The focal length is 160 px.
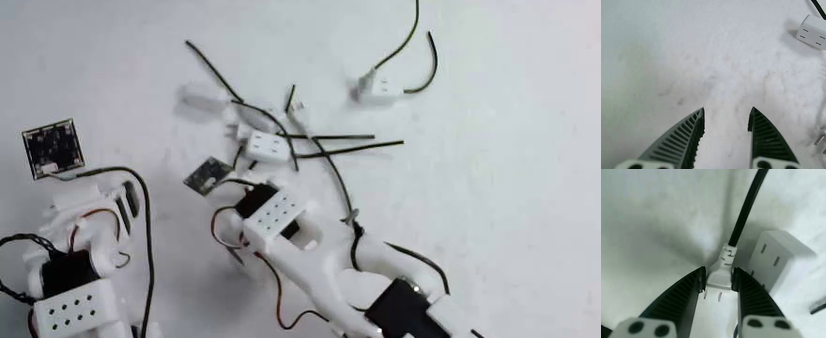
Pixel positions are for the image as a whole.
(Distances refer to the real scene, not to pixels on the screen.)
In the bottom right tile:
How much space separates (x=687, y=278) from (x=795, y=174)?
0.09 metres

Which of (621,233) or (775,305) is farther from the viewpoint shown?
(621,233)

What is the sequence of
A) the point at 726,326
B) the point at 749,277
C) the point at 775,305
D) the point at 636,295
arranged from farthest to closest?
the point at 726,326 → the point at 636,295 → the point at 749,277 → the point at 775,305

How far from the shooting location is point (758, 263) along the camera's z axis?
3.87 inches

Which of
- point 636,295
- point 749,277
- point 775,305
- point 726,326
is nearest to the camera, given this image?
point 775,305

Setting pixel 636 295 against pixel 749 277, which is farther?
pixel 636 295

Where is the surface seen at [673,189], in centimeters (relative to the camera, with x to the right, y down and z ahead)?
(-2.5, -3.7, 9.2)

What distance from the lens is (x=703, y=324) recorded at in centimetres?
15.5

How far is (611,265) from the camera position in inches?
4.72

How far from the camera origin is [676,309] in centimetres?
8.5

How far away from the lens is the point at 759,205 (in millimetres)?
96

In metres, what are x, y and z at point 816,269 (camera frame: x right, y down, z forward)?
(0.074, 0.012, 0.119)

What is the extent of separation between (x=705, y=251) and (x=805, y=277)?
3.13 inches

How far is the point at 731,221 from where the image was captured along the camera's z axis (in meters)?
0.10

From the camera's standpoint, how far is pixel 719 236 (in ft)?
0.35

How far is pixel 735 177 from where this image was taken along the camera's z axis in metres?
0.09

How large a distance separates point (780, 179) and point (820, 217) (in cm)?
3.6

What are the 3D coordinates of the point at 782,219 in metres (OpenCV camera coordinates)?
(0.041, -0.022, 0.100)

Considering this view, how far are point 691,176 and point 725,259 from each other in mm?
53

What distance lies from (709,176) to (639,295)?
0.11 m

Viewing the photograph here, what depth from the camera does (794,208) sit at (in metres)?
0.10

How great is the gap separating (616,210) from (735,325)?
0.14 m

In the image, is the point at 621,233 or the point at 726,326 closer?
the point at 621,233
